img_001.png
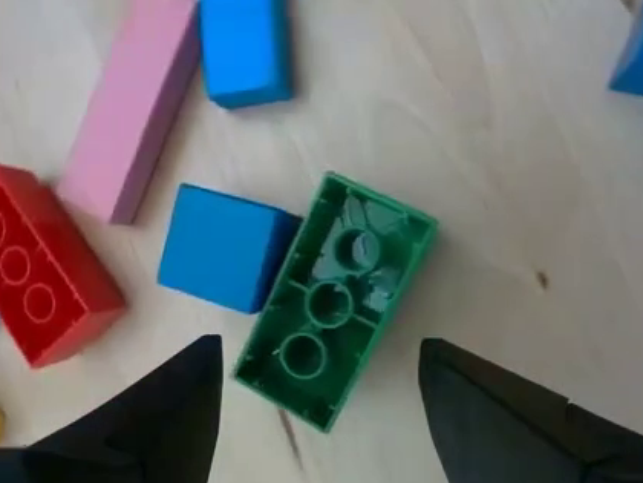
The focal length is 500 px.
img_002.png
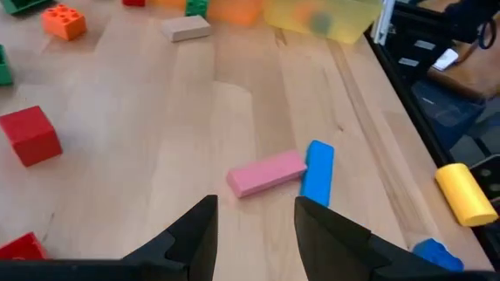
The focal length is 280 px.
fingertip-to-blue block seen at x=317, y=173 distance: 176 millimeters.
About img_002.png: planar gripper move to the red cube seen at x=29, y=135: Left: 153 millimeters, up: 2 millimeters.
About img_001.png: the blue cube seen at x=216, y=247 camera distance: 135 millimeters.
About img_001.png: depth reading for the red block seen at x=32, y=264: 165 millimeters.
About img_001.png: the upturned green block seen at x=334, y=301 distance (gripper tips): 29 millimeters.
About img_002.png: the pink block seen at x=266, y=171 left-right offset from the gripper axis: Right: 28 millimeters.
